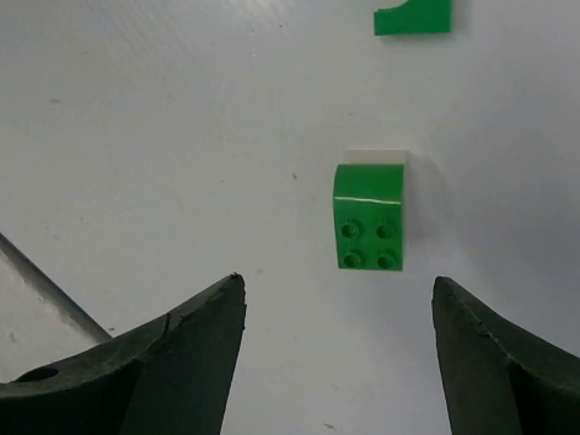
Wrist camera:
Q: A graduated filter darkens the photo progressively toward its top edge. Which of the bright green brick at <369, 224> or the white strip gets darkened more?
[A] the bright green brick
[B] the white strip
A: [B]
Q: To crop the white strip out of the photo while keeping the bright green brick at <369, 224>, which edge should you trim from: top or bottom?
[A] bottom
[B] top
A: [B]
